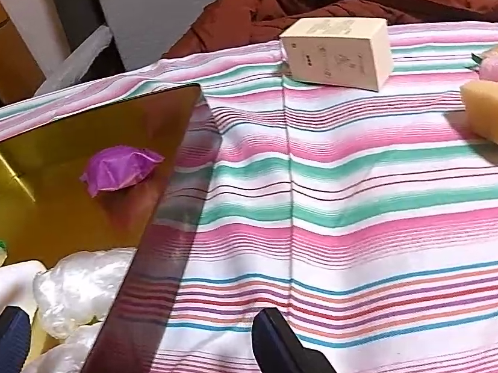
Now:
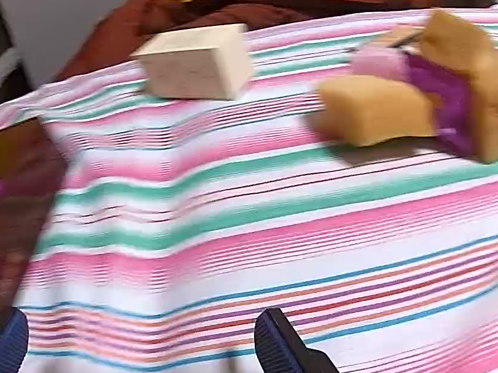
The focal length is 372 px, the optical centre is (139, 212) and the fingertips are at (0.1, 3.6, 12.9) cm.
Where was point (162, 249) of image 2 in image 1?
[339, 228]
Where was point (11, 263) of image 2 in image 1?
[177, 232]
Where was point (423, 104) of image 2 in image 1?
out of view
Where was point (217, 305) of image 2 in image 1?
[401, 282]
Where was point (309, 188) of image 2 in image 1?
[464, 181]
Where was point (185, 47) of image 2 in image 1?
[335, 34]
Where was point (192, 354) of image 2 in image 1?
[385, 329]
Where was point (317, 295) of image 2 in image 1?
[485, 277]
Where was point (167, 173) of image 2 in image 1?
[329, 155]
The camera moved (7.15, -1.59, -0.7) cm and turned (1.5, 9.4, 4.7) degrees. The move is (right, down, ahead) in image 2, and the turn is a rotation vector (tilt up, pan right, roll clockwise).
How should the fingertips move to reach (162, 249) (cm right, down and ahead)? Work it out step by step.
Match in image 1: (339, 228)
Lens distortion: too large to triangulate
Estimated depth ≈ 22.0 cm
Right of the camera = (x - centre x) · depth / focal length = (162 - 139) · 22.0 / 372 = 1.4 cm
Down from the camera = (y - centre y) · depth / focal length = (249 - 212) · 22.0 / 372 = 2.2 cm
Offset = (right, down, depth) - fingertips = (1.4, 2.2, 22.0) - (0.1, 3.6, 12.9) = (1.3, -1.4, 9.1) cm
Between the fingers? no
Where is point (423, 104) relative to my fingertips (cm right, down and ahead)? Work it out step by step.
Match in image 1: out of view, so can't triangulate
Estimated depth ≈ 16.8 cm
Right of the camera ≈ 17.1 cm
Down from the camera ≈ -6.5 cm
Offset = (right, down, depth) - fingertips = (17.1, -6.5, 16.8) - (0.1, 3.6, 12.9) = (17.0, -10.1, 3.9) cm
Between the fingers? no
